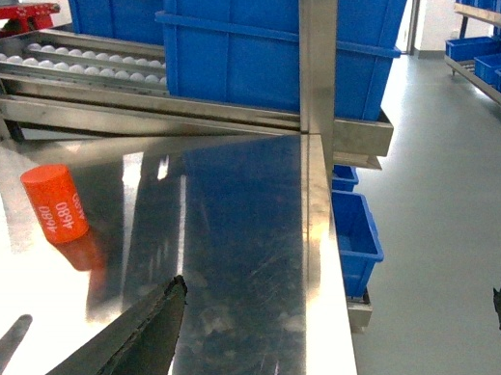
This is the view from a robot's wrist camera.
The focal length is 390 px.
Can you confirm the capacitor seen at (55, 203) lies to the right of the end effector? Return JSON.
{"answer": false}
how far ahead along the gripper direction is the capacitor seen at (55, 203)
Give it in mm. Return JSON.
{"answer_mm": 290}
